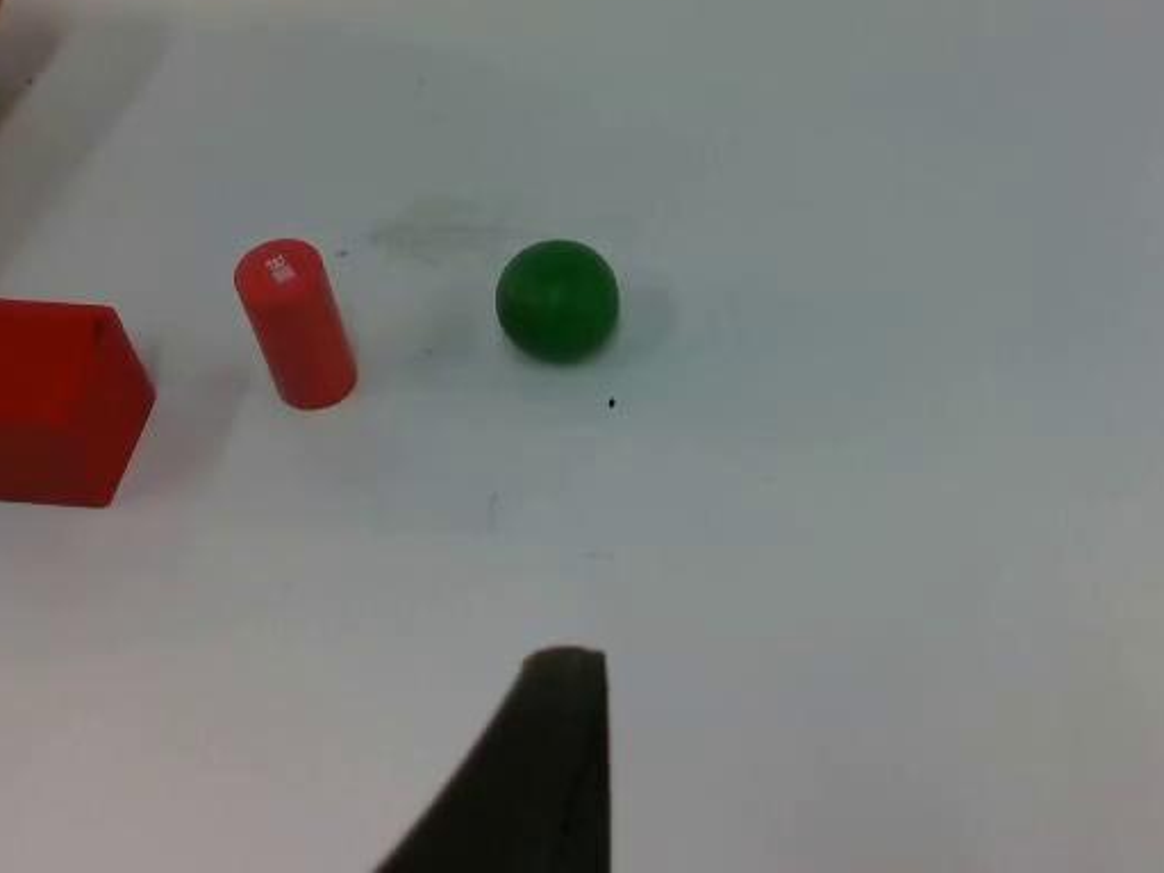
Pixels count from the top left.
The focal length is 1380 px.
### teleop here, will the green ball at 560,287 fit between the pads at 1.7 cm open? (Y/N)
N.

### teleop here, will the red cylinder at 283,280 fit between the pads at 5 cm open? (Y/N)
Y.

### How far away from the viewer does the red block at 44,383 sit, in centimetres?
44.6 cm.

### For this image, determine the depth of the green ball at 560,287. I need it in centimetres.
48.7 cm.

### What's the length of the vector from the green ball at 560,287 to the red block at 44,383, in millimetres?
170 mm.

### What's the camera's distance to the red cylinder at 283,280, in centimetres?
45.6 cm.

